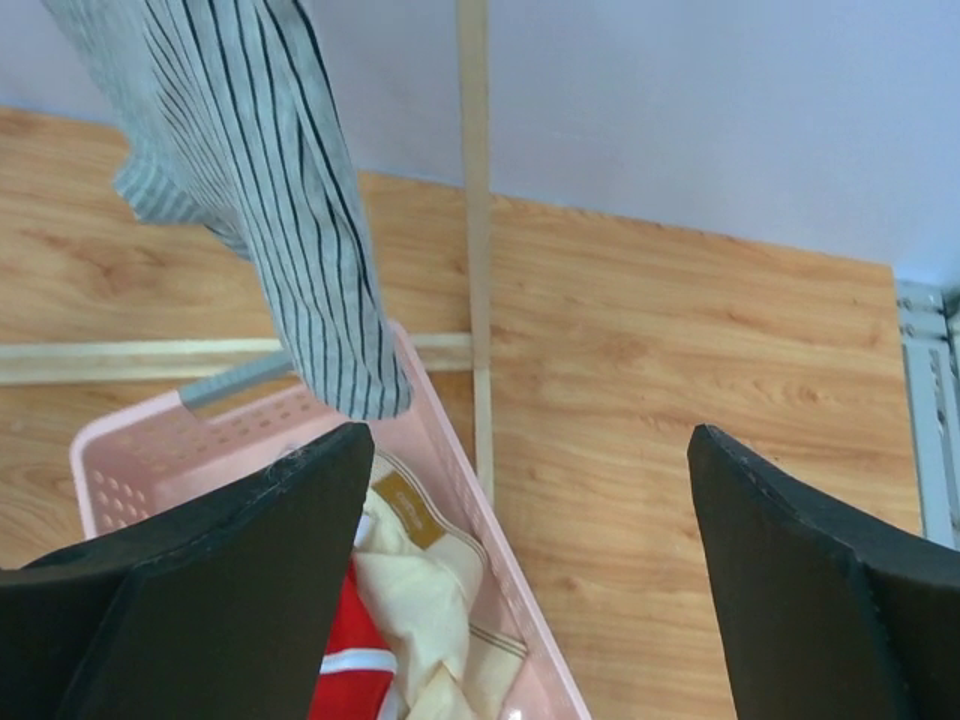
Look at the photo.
* **the pink basket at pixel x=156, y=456 L-R distance from jaws:** 26 cm left
* **the pink basket depth from viewpoint:** 43 cm
